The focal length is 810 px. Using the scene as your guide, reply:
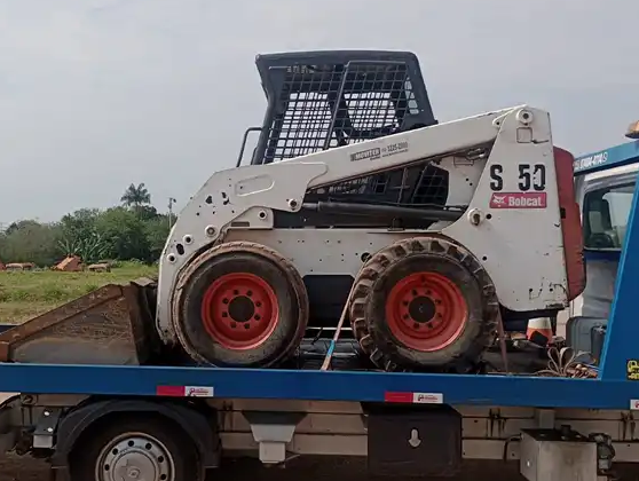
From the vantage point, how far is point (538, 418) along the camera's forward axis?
5626 millimetres

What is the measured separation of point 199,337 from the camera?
17.7ft

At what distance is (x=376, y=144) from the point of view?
223 inches

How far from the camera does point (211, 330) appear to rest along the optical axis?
215 inches

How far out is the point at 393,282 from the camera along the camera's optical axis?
532 centimetres

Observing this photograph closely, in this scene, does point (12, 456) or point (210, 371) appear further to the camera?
point (12, 456)

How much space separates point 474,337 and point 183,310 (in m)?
1.91

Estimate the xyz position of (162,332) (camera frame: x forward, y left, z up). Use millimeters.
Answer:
(5753, 1126, -659)

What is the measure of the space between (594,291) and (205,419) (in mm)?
3075

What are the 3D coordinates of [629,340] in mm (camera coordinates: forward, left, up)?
(5191, -1929, -625)

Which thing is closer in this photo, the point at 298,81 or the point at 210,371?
the point at 210,371

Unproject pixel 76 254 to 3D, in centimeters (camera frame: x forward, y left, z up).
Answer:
(6885, 2095, -123)

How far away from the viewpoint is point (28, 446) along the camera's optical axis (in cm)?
567

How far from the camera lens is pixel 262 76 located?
6236 mm

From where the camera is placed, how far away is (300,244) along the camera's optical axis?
572cm

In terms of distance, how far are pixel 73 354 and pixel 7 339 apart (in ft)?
1.57

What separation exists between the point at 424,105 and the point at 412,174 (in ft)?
1.94

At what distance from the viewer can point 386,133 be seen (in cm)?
629

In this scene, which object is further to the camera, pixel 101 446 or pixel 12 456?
pixel 12 456

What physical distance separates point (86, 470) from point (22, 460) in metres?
1.95

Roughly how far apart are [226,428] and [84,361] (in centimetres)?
109
